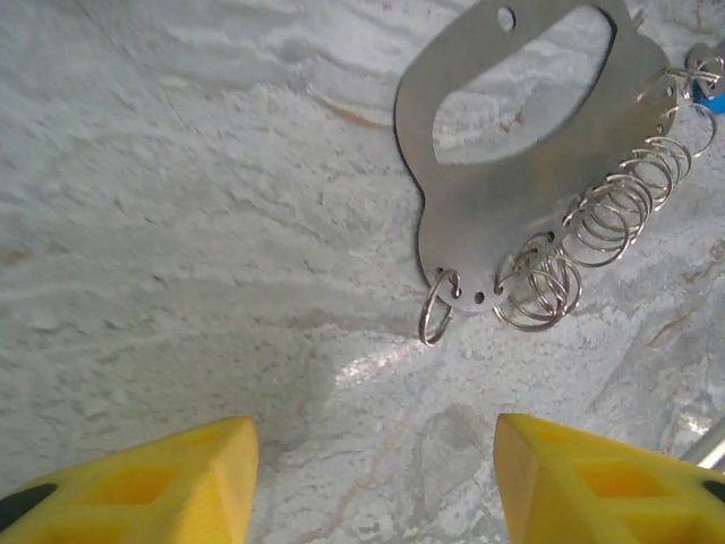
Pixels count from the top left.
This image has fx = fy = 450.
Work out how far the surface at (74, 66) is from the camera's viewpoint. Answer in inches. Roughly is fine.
about 4 in
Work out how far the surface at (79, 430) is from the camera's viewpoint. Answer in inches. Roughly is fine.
about 4 in
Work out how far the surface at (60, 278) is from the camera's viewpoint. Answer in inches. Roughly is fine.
about 4 in
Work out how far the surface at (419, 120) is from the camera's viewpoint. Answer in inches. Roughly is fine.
about 5 in
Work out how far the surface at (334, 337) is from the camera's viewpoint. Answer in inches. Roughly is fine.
about 5 in
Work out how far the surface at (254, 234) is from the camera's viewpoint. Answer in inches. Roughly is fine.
about 4 in
